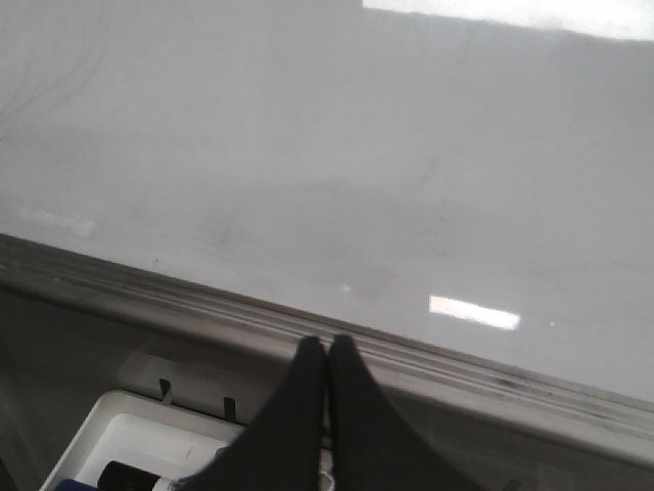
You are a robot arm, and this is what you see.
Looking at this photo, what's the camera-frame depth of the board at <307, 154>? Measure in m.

0.199 m

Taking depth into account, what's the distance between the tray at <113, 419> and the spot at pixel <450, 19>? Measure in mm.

284 mm

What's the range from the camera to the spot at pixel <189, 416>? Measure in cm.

30.8 cm

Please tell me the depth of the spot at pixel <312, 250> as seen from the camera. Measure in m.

0.198 m

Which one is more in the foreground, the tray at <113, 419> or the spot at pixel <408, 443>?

the spot at pixel <408, 443>

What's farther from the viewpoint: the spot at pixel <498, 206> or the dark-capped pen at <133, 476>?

the dark-capped pen at <133, 476>

